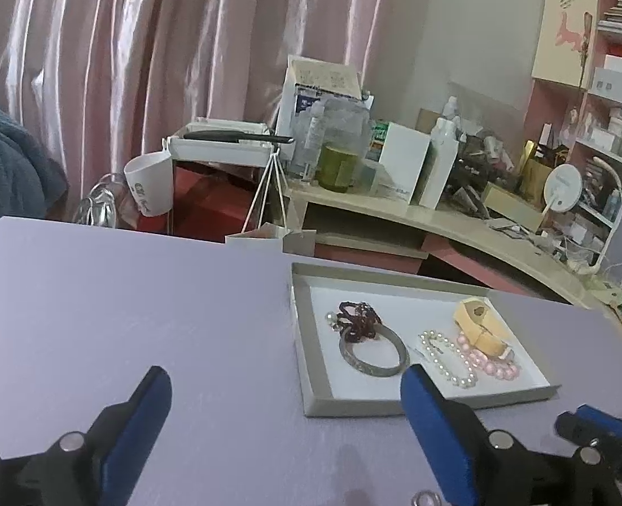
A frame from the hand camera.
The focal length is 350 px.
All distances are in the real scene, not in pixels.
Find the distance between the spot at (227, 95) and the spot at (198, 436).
Approximately 920 mm.
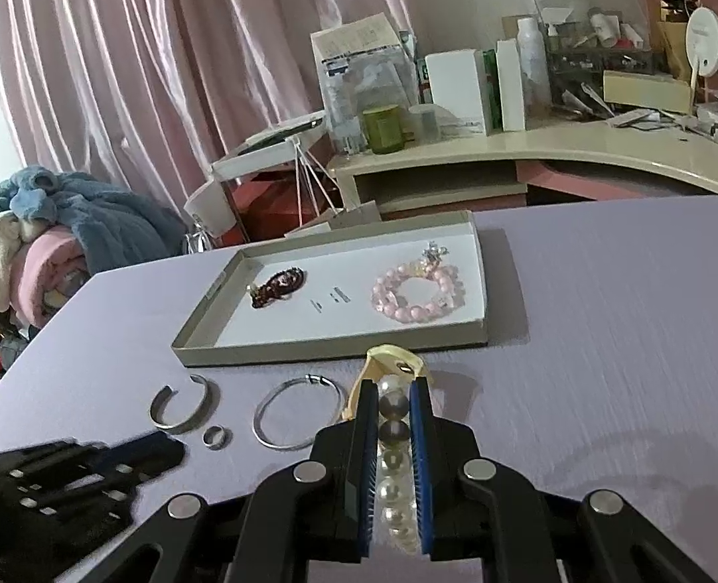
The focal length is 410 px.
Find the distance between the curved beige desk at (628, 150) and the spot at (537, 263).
Approximately 428 mm.
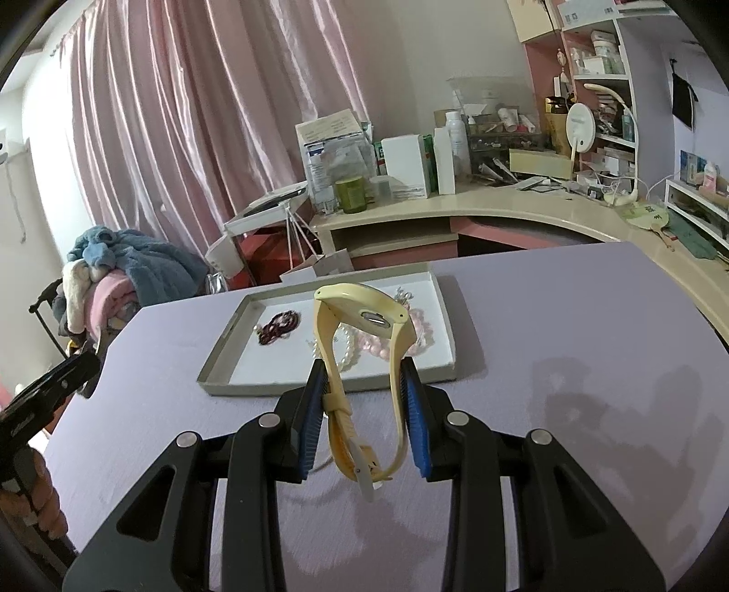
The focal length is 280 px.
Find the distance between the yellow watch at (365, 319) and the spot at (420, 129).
Approximately 1055 mm.
